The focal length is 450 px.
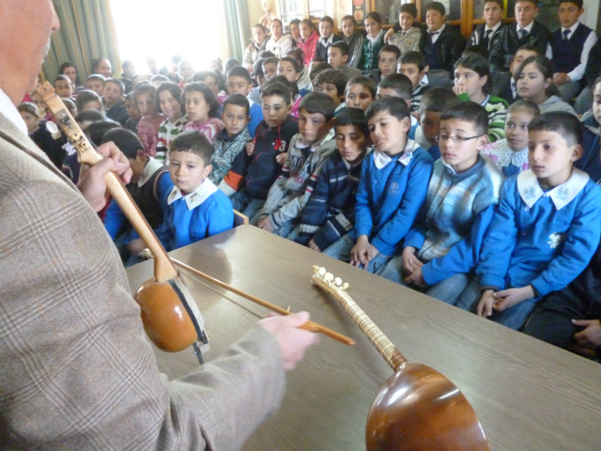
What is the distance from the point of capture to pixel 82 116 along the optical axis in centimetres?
327

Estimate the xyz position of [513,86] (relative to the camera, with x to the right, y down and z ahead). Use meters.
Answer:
(1.70, -1.11, 3.59)

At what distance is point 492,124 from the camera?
2.62 metres

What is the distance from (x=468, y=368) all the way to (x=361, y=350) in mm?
218

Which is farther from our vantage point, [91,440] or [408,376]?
[408,376]

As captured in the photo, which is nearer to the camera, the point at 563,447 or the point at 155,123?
the point at 563,447

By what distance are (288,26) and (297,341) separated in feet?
26.0

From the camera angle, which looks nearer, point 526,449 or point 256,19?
point 526,449

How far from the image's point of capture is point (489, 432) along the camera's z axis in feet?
2.47

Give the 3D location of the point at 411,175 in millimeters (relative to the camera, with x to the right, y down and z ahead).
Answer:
(527, -238, 2127)

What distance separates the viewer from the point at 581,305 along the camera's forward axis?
1623mm

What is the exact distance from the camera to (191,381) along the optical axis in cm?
68

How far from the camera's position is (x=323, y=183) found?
2432 millimetres

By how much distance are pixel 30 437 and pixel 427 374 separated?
549 millimetres

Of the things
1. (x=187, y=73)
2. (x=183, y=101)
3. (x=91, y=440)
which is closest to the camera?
(x=91, y=440)

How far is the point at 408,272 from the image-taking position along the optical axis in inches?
79.3

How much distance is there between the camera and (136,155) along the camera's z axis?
7.99ft

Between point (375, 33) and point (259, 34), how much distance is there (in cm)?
250

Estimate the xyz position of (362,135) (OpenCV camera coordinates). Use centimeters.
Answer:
(32, -47, 236)

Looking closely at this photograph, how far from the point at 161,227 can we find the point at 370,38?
16.0ft

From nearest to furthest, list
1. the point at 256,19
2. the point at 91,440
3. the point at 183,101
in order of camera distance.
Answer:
the point at 91,440, the point at 183,101, the point at 256,19

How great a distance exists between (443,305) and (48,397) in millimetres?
871

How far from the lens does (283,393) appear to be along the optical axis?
747 mm
